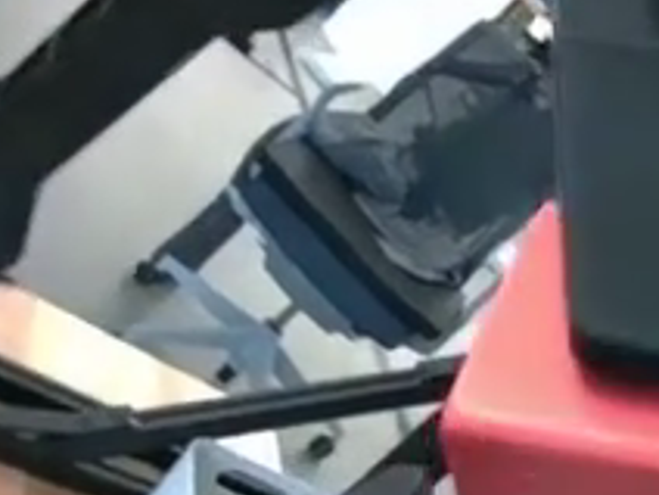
How far from the camera would you say pixel [467, 278] is, in centimetres? Number only. 254
Pixel [17, 390] from pixel [452, 188], distance, in centimetres? Number only. 191
I'm checking: pixel [172, 256] further than 700cm from the camera? Answer yes or no. no
Give me the depth of pixel [343, 247]. Use centimetres. Number only. 242
From the camera's point of view, which is nearer: pixel [284, 235] or pixel [97, 188]? pixel [284, 235]
From this vantage point, how far off is pixel [452, 188], in centimetres? Number only. 256
Q: distance between pixel [343, 247] and pixel [467, 278], in centimetres? Number only. 34
Find out if pixel [17, 390] is farther than 50cm from the camera
Answer yes or no. yes
